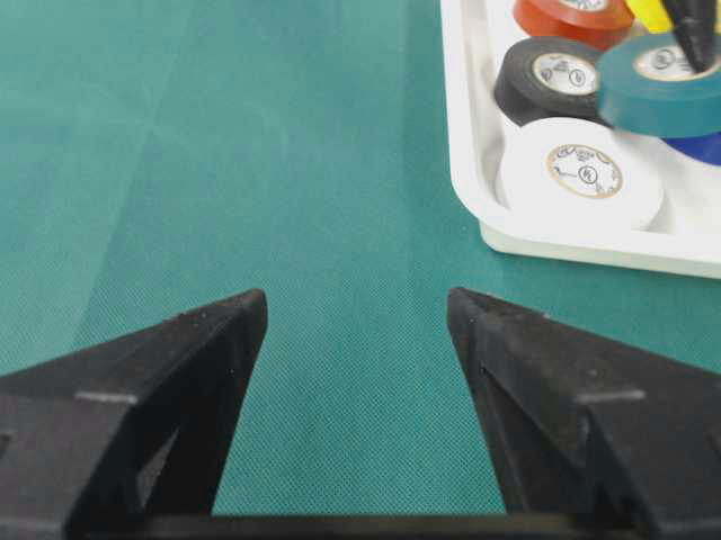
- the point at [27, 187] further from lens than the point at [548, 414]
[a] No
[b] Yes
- [b]
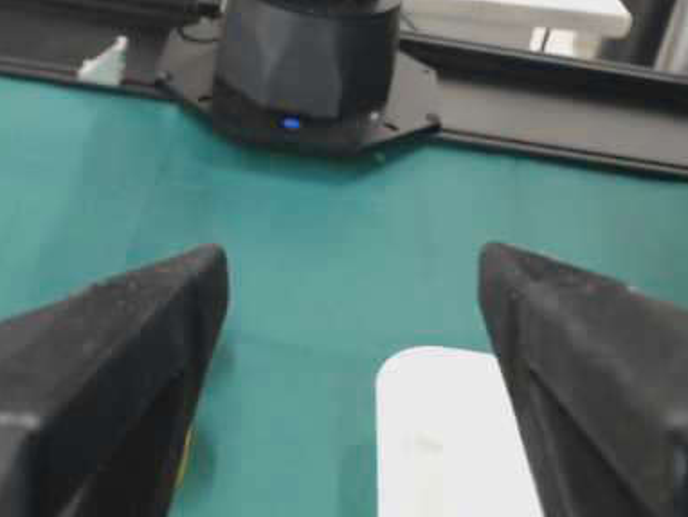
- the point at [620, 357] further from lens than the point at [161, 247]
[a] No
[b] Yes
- [a]
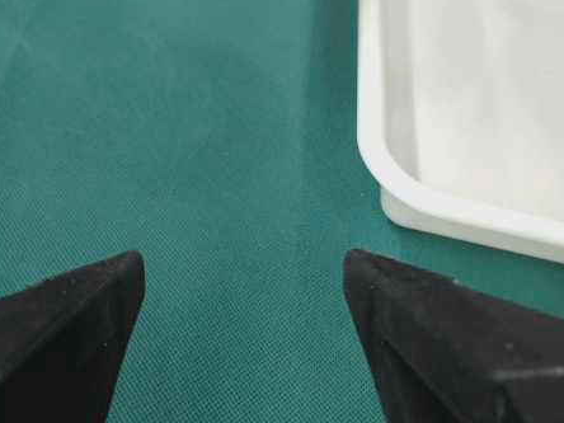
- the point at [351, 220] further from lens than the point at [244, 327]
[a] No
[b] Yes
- [b]
